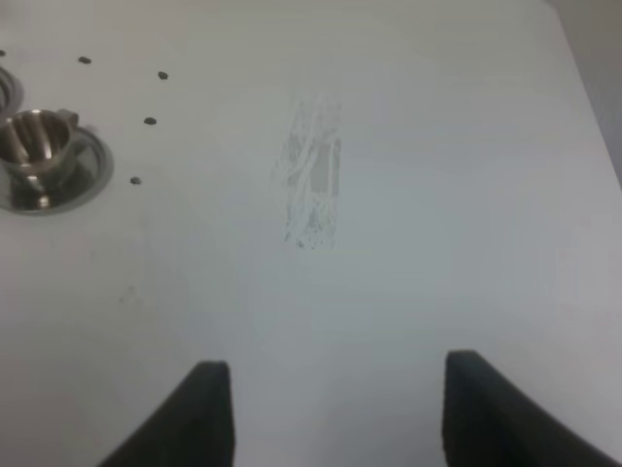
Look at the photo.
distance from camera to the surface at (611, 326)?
Its depth is about 38.5cm.
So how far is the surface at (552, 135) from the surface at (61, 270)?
Approximately 39.8cm.
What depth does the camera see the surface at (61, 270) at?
The camera is 38.2cm from the surface at (61, 270).
